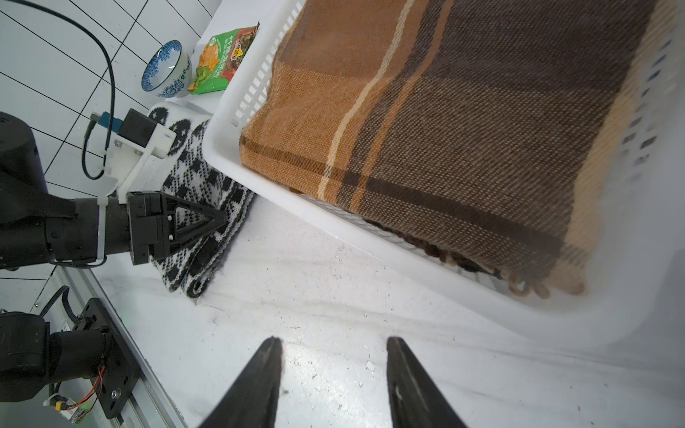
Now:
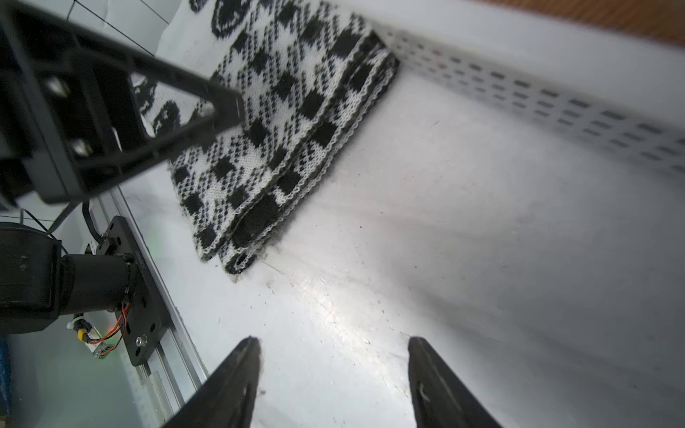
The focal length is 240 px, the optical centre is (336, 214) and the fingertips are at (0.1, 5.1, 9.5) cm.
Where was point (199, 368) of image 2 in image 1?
[168, 405]
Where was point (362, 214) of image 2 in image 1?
[266, 260]
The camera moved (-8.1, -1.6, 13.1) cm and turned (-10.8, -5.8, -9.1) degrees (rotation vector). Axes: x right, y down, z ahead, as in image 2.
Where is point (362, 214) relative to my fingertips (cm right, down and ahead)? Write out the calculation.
In image 1: (266, 260)
Lens distortion: small
With the camera's turn undone = (266, 260) rotated by (10.8, 5.8, 9.1) degrees = (290, 205)
Shift in x = 290 - 362 = -72 px
Pixels from centre = 290 - 336 = -46 px
Depth = (focal length × move right - pixels from centre × move ahead) / shift = (240 × (-8.1) - (-46) × 13.1) / (-72) = (-1944 - (-602.6)) / (-72) = -1341.4 / (-72) = 18.6 cm
Right of the camera = (x - centre x) × depth / focal length = (362 - 336) × 18.6 / 240 = 2.0 cm
Down from the camera = (y - centre y) × depth / focal length = (214 - 214) × 18.6 / 240 = 0.0 cm
Offset = (right, down, depth) - fingertips = (2.0, 0.0, 18.6) - (0.1, 5.1, 9.5) = (1.9, -5.1, 9.1) cm
Between the fingers? no
